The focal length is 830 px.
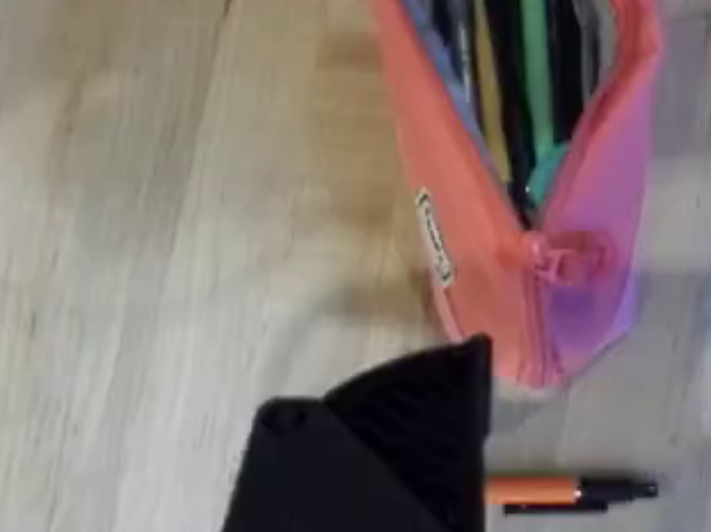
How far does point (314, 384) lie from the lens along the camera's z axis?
0.367m

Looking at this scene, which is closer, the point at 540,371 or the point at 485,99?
the point at 540,371

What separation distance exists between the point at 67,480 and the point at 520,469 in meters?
0.198

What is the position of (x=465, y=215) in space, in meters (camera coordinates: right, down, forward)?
(0.037, -0.017, 0.281)

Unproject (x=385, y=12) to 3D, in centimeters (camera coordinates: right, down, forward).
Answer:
(1.1, -8.6, 29.1)

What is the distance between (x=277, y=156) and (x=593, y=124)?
158mm

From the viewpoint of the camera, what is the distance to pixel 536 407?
0.346m

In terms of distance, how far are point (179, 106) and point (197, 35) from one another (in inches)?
1.31

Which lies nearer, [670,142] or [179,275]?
[670,142]

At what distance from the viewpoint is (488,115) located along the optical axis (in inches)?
13.12

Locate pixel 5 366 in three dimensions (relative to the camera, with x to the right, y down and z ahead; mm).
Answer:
(-152, 45, 397)

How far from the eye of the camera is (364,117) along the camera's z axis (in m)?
0.379

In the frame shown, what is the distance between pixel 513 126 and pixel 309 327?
12.3cm

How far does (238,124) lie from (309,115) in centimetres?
3.2

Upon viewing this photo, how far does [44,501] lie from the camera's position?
1.262 ft

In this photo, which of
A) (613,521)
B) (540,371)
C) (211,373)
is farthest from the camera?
(211,373)

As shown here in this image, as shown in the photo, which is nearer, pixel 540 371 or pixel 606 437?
pixel 540 371

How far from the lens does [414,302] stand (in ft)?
1.190

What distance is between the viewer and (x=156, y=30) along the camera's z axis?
403mm

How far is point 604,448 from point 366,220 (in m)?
0.143

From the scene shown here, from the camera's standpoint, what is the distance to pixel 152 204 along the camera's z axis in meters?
0.393

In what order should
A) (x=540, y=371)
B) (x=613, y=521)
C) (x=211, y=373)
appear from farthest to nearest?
1. (x=211, y=373)
2. (x=613, y=521)
3. (x=540, y=371)

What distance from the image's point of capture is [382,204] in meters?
0.372
